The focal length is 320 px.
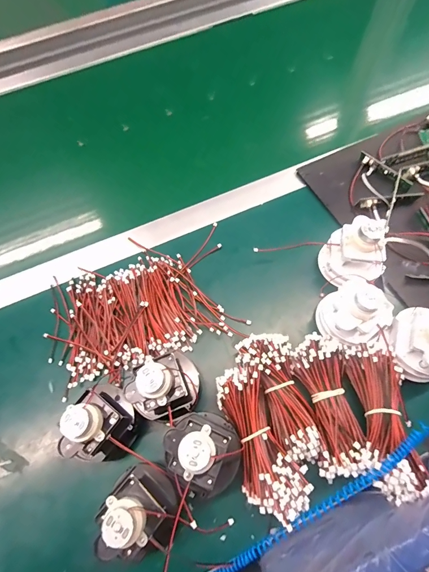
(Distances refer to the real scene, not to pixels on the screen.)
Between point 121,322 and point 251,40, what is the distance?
1.859 ft

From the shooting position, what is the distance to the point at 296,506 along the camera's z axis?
279 mm

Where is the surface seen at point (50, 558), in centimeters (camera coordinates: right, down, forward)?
(-15.7, 26.0, 31.0)

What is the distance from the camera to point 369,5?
891 mm

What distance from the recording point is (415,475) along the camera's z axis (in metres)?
0.276

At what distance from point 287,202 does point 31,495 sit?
1.512 feet

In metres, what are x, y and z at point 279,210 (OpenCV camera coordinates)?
(0.092, -0.107, 0.456)

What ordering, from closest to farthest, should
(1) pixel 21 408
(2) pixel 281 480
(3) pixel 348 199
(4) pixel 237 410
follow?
(2) pixel 281 480, (4) pixel 237 410, (1) pixel 21 408, (3) pixel 348 199

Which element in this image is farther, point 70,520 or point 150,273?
point 150,273

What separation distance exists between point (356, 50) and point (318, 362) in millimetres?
1103

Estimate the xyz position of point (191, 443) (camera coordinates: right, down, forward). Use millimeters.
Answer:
(-19, 130, 269)

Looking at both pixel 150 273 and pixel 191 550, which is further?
pixel 150 273

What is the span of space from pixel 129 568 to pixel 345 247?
1.254ft

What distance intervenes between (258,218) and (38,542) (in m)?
0.438

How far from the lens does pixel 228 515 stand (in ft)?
1.028

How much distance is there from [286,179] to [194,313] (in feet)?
0.794

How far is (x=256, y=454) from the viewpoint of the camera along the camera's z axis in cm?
30.3

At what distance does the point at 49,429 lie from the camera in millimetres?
356

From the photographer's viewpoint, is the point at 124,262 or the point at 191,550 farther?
the point at 124,262

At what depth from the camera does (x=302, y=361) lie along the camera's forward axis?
34.3cm

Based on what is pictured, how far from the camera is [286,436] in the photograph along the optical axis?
30.8cm

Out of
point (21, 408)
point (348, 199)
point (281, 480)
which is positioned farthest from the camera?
point (348, 199)

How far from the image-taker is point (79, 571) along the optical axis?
0.302 m
